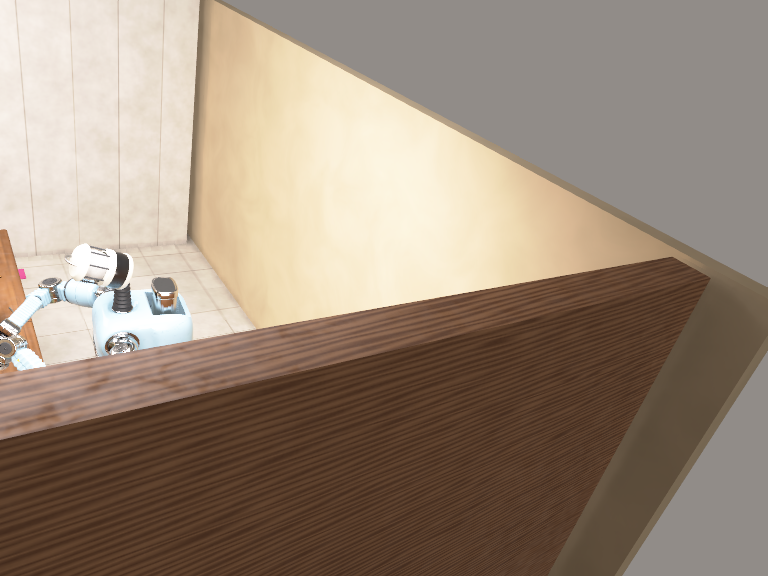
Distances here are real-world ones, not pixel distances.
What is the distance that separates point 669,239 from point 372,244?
152.4cm

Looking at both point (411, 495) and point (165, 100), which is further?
point (165, 100)

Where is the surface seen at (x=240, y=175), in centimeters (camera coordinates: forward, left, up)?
(427.6, 102.5, 80.3)

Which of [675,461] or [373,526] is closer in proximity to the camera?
[373,526]

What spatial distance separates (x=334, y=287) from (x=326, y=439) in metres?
2.38

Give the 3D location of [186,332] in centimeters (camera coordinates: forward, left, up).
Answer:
(241.4, 79.6, -17.9)

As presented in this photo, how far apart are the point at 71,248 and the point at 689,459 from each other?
4549mm

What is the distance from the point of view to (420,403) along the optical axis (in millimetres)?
1134

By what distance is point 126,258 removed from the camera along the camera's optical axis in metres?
2.25

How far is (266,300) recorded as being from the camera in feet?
13.71

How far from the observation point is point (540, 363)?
131.9cm

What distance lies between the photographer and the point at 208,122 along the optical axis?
183.34 inches

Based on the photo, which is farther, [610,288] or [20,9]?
[20,9]

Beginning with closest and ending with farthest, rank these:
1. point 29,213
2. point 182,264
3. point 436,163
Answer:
point 436,163, point 29,213, point 182,264

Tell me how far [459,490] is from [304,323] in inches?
26.31

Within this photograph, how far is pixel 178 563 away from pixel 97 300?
168.7cm

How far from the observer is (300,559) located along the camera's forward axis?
1.19 meters

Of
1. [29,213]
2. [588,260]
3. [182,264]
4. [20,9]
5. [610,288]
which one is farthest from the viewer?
[182,264]

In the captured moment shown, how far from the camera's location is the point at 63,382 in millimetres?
782

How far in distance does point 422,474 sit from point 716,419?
3.232 feet

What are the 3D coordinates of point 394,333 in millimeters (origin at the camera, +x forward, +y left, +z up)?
(1047, -18, -80)

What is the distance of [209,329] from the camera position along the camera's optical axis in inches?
167.91

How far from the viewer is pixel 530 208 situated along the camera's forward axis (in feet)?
7.11
